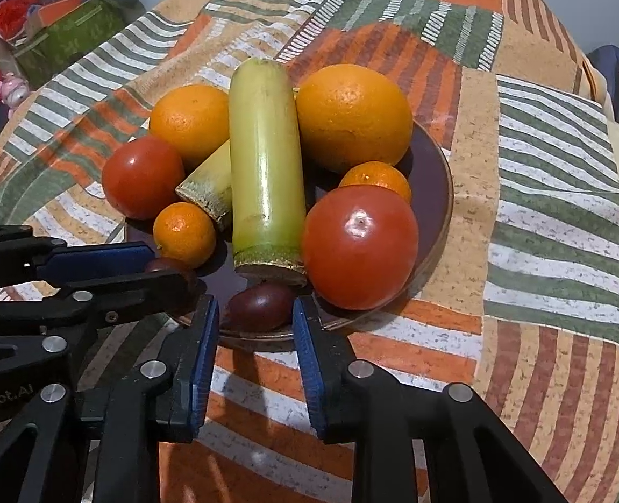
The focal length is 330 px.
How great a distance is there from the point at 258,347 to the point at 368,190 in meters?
0.08

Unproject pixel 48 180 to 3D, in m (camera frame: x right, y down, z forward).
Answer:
(-0.224, -0.059, 0.218)

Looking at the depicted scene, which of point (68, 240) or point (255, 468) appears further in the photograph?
point (68, 240)

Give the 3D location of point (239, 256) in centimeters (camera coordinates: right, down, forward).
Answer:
(-2.9, 0.2, 13.5)

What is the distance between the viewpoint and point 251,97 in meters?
0.15

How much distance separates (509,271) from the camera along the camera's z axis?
15.9cm

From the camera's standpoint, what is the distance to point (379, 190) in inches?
4.57

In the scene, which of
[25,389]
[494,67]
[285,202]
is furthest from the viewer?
[494,67]

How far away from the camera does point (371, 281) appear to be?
11.2 cm

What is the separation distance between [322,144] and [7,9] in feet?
5.94

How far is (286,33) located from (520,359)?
34.6cm

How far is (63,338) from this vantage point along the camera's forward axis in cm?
7.1

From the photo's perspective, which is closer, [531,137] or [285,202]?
[285,202]

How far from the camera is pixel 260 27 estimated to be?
0.35 metres

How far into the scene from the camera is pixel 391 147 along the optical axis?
0.519 feet

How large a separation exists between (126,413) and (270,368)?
3.37 inches

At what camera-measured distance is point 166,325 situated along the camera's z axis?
6.04 inches

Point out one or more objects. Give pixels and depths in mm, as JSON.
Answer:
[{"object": "dark purple plate", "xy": [434, 192], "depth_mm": 164}]
